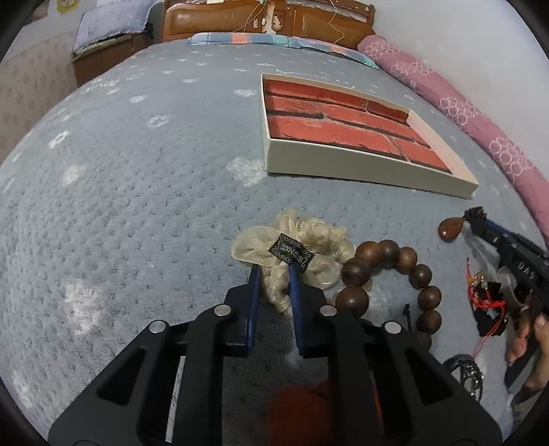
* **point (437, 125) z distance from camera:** 47 centimeters.
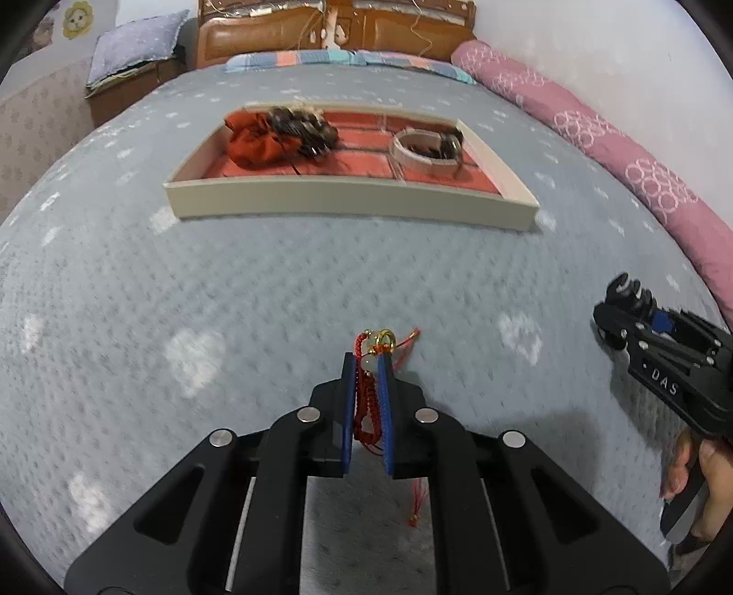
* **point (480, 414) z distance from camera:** 13 centimeters.
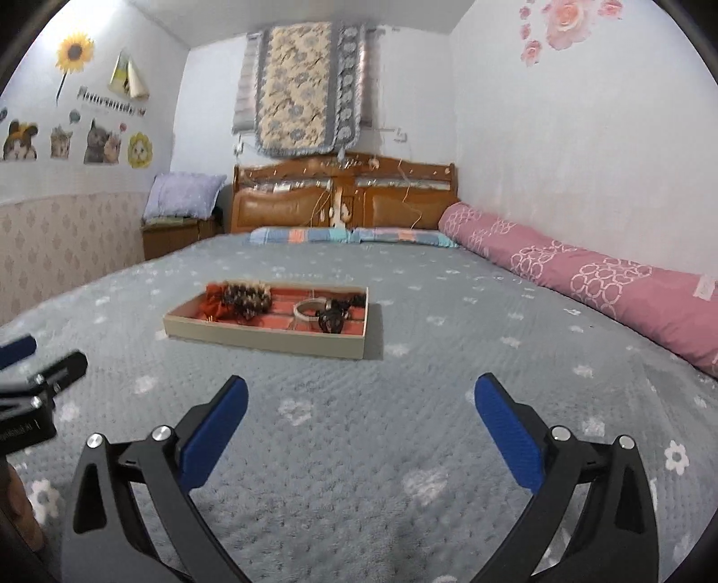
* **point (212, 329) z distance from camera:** 36 centimeters.
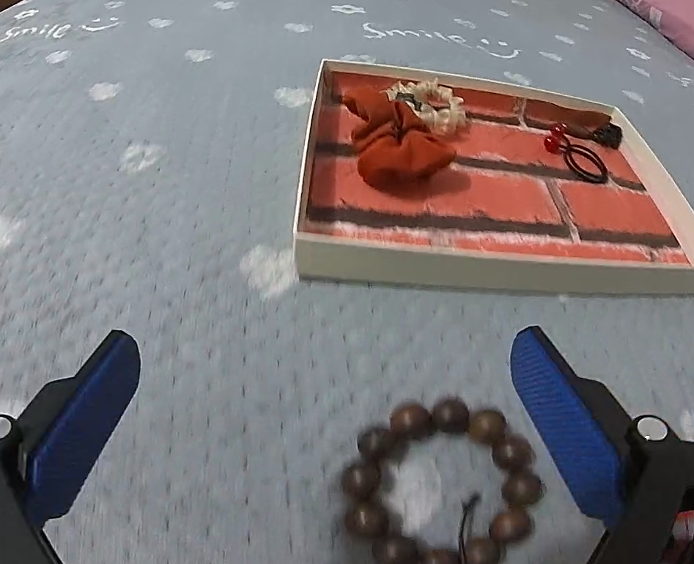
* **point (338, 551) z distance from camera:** 18 centimeters.
